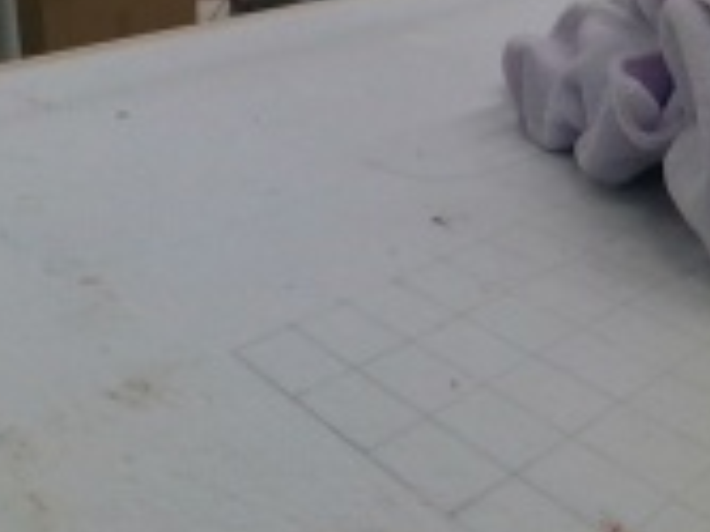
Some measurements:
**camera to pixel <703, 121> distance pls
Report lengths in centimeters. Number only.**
27.5

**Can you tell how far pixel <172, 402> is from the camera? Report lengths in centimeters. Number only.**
21.5

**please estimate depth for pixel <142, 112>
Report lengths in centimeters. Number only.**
38.9

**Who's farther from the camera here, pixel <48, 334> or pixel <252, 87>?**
pixel <252, 87>

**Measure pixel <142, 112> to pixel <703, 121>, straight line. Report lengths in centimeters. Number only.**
22.1

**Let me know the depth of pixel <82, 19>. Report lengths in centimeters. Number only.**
234.6

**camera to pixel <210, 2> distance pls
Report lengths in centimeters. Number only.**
292.2

